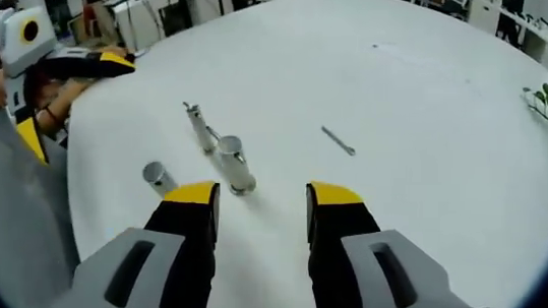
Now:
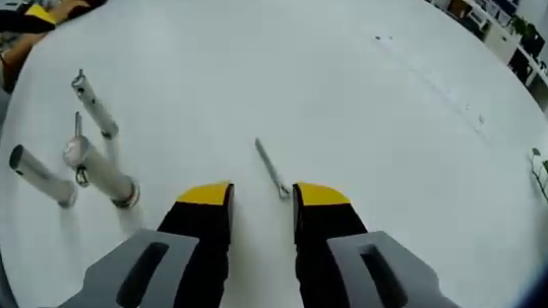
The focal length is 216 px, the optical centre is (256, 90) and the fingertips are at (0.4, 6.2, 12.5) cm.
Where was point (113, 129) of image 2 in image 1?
[213, 147]
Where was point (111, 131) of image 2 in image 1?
[212, 148]
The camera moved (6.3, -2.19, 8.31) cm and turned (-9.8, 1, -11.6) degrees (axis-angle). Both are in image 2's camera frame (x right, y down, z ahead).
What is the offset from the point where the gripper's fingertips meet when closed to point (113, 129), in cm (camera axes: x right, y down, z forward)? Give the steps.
In image 1: (213, 147)
Lens distortion: too large to triangulate
Estimated depth: about 15.3 cm
Right of the camera: about -12.3 cm
Down from the camera: about 3.4 cm
From the fingertips = (right, down, depth) - fingertips = (-12.3, 3.4, 15.3) - (0.4, 6.2, 12.5) = (-12.7, -2.8, 2.8) cm
Between the fingers? no
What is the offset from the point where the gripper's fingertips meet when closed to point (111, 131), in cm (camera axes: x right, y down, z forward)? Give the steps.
In image 1: (212, 148)
Lens distortion: too large to triangulate
Estimated depth: about 15.1 cm
Right of the camera: about -12.4 cm
Down from the camera: about 3.5 cm
From the fingertips = (right, down, depth) - fingertips = (-12.4, 3.5, 15.1) - (0.4, 6.2, 12.5) = (-12.8, -2.7, 2.6) cm
Between the fingers? no
